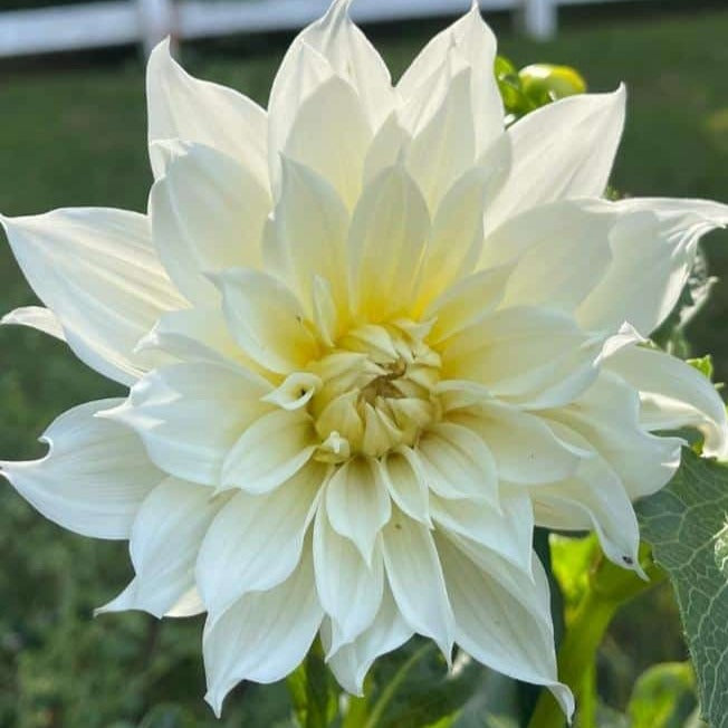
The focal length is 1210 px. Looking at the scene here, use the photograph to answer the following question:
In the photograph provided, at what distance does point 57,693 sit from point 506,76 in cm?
104

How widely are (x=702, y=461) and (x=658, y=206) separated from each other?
0.12 m

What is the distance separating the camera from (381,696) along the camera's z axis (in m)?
0.72

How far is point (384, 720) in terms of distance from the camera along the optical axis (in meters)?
0.69

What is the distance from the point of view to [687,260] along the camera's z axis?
1.60 feet

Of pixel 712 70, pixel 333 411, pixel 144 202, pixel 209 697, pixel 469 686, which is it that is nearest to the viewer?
pixel 209 697

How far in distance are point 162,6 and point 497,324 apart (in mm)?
4864

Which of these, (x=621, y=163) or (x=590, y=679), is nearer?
(x=590, y=679)

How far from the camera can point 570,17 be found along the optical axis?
5730 mm

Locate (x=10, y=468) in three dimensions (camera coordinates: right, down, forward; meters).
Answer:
(-0.13, 0.04, 0.46)

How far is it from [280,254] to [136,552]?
0.43 ft

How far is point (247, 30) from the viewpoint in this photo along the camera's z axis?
5152 millimetres

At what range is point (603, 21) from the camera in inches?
222

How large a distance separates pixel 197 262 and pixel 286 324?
0.06 m

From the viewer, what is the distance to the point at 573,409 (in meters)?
0.49

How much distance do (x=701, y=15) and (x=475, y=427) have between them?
5.54 metres

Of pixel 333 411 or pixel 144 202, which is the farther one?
pixel 144 202

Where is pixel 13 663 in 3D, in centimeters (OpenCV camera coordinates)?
(-45, 39, 158)

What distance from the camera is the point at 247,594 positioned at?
1.56 feet

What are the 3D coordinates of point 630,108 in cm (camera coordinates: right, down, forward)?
(90, -86, 410)

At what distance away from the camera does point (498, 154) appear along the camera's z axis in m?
0.49

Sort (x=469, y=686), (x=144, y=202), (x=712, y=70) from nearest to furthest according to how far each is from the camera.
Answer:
(x=469, y=686)
(x=144, y=202)
(x=712, y=70)

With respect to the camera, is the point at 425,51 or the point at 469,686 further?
the point at 469,686
